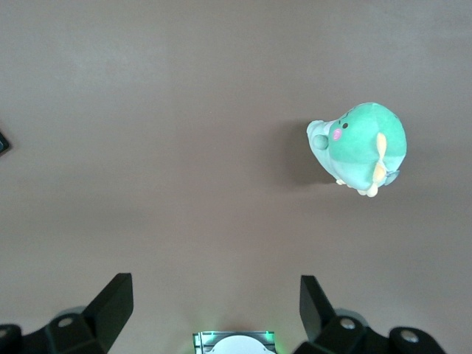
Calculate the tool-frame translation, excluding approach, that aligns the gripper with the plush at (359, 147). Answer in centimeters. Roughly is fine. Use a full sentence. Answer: In the gripper's own frame, pointing the fingers straight at the plush at (359, 147) calls for a shift of 17 centimeters to the right and 8 centimeters up.
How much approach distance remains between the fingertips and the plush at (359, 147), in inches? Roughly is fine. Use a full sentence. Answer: The forward offset of the plush at (359, 147) from the gripper's fingertips along the gripper's pointing direction is 8 inches.
